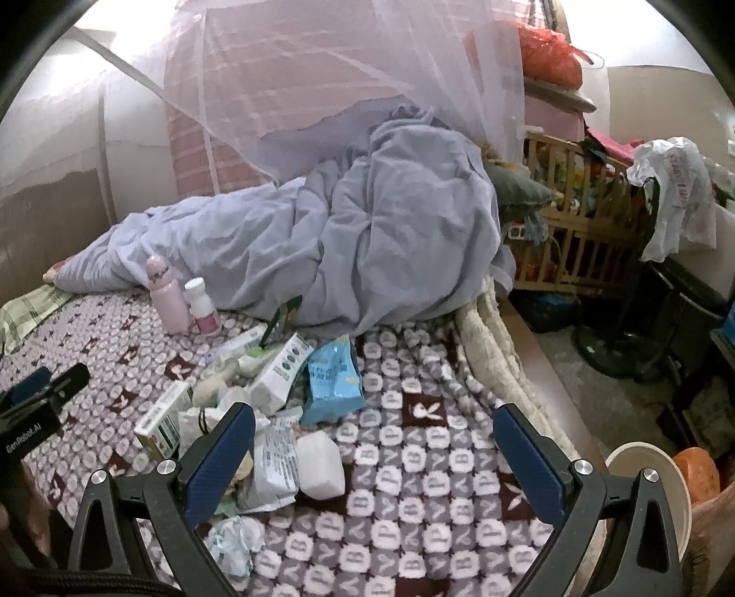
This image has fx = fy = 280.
Operator: Which is more close to camera, point x=253, y=111 or point x=566, y=255?
Robot: Point x=253, y=111
Operator: Distance between point x=173, y=391 and point x=516, y=530 please
(Unit: inches) Round it.
Robot: Around 16 inches
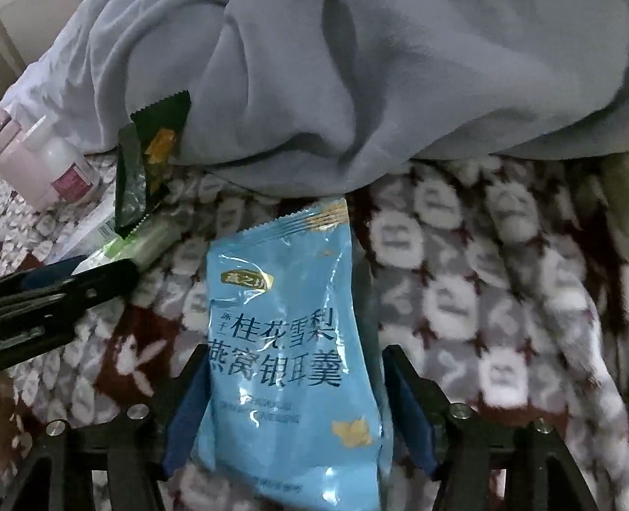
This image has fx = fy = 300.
Operator: Which is more close to camera, point x=397, y=54 or point x=169, y=241?
Robot: Point x=397, y=54
Operator: Distance between point x=475, y=254 and point x=257, y=500 please
(Unit: inches) Round it.
Robot: Around 6 inches
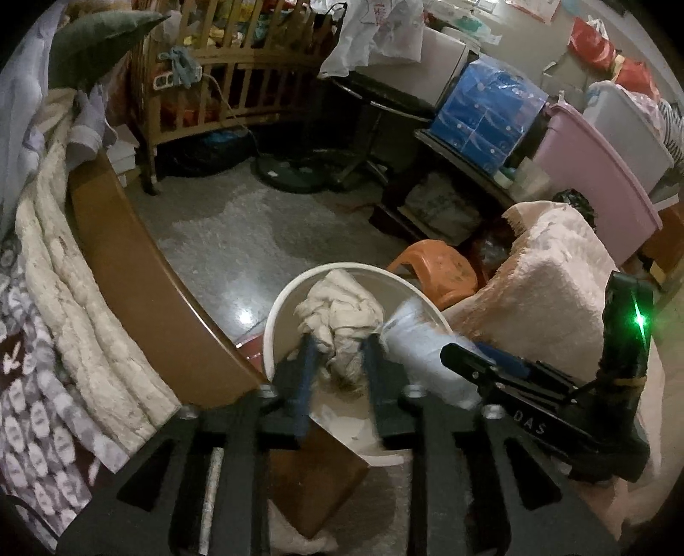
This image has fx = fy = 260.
Operator: Which is more close to camera, point x=325, y=211 or point x=526, y=383?
Robot: Point x=526, y=383
Operator: Distance between point x=225, y=82 and point x=148, y=196 please
(Unit: inches) Round it.
Robot: Around 20 inches
